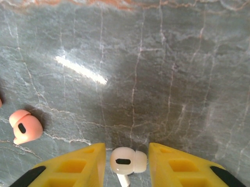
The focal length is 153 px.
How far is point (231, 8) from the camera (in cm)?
5.7
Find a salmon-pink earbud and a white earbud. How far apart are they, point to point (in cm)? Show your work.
Salmon-pink earbud: at (25, 126), depth: about 9.2 cm
White earbud: at (128, 160), depth: about 8.6 cm
Offset across the image: about 6.5 cm
Depth offset = 9.2 - 8.6 = 0.6 cm
Distance = sqrt(offset across the image^2 + depth offset^2) = sqrt(6.5^2 + 0.6^2) = 6.5 cm
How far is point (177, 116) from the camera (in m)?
0.08
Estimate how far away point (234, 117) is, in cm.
7.4
